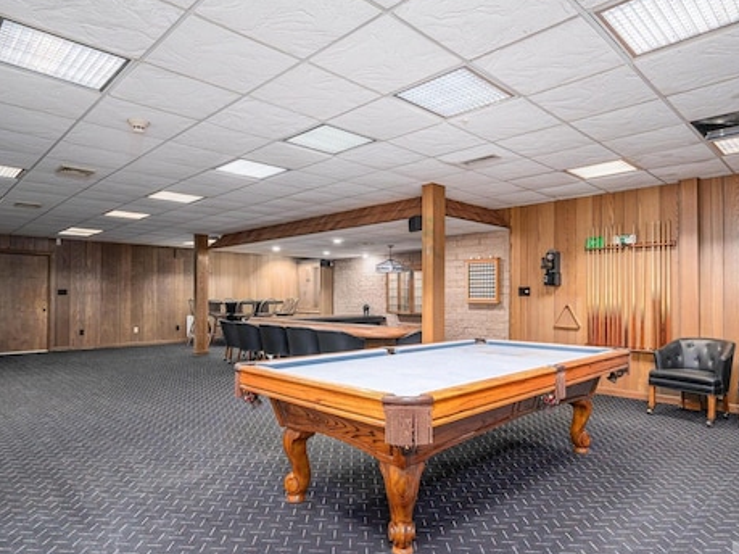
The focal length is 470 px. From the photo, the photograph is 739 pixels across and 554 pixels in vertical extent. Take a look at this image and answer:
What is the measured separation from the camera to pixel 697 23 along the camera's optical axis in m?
2.51

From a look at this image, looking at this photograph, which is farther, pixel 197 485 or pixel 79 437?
pixel 79 437

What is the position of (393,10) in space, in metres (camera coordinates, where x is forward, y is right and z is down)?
(2.43, 0.13, -1.35)

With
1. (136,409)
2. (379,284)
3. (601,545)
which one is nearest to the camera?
(601,545)

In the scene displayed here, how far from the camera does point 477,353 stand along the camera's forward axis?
4146 millimetres

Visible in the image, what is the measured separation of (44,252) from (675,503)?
12964 millimetres

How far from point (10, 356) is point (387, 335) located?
8.90m

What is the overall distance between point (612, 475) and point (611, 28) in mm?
2997

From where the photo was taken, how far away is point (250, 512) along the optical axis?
9.43ft

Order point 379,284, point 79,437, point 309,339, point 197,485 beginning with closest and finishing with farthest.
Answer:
point 197,485, point 79,437, point 309,339, point 379,284

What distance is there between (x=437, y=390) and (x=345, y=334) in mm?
4666

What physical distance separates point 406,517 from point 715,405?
14.9 feet

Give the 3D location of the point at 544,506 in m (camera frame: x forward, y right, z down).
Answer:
(2.93, 1.13, 1.47)

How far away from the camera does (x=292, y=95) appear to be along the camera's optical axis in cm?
347

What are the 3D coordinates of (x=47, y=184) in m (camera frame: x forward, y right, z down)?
(6.14, -4.07, -1.16)

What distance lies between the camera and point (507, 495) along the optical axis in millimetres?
3106

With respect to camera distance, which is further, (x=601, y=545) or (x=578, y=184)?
(x=578, y=184)

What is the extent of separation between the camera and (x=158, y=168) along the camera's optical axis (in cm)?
539

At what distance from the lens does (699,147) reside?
4.51 m

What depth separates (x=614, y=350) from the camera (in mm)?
4049

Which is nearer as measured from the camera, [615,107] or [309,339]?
[615,107]

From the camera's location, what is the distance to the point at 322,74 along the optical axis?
314cm

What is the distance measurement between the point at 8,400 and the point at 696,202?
8903 millimetres
